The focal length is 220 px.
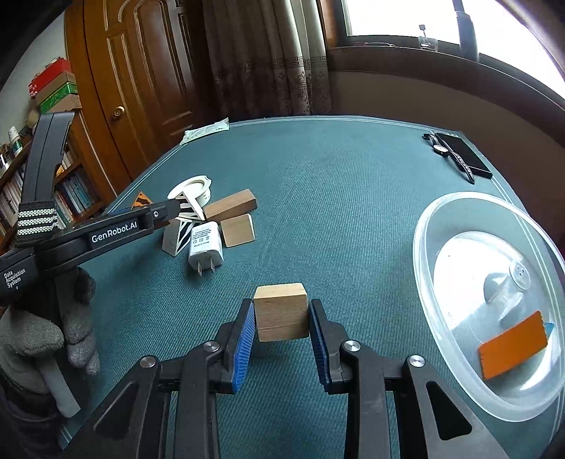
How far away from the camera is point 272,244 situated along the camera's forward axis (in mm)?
206

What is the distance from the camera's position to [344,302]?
15.5 centimetres

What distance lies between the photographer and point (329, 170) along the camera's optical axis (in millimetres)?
281

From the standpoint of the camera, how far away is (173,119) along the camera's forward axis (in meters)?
0.93

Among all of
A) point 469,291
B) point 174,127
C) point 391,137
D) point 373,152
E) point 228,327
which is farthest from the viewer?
point 174,127

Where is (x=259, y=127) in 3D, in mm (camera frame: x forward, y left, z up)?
(469, 60, 296)

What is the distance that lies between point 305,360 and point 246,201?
173 millimetres

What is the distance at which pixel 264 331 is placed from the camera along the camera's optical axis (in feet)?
0.39

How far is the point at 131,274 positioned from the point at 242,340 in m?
0.20

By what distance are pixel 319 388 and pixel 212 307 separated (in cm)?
10.5

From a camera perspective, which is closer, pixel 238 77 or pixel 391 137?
pixel 391 137

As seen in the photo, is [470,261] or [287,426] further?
[470,261]

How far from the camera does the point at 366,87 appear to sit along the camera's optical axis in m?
0.60

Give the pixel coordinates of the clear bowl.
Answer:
[494, 300]

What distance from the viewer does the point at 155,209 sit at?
0.507 feet

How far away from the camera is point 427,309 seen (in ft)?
0.34

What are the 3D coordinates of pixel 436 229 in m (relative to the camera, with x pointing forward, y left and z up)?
(0.162, -0.138, 0.018)

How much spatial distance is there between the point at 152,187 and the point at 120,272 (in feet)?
0.69

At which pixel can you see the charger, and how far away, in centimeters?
[206,245], 18.7 centimeters
